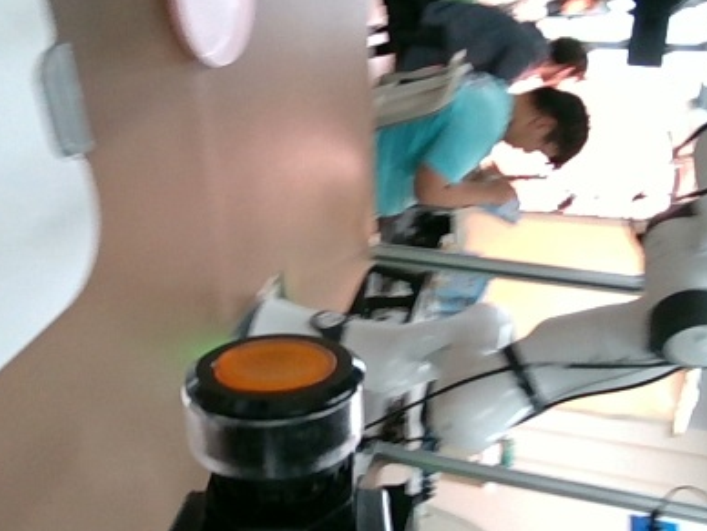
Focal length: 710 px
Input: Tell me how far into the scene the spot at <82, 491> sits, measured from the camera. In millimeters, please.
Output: roughly 709 millimeters
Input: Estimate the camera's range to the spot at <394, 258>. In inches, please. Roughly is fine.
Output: roughly 71 inches
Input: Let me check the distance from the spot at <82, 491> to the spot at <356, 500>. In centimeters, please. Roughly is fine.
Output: roughly 65 centimeters
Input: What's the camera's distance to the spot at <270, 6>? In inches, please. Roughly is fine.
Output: roughly 40 inches
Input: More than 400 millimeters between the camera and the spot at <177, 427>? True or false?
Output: true
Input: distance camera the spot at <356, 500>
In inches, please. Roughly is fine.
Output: roughly 6 inches
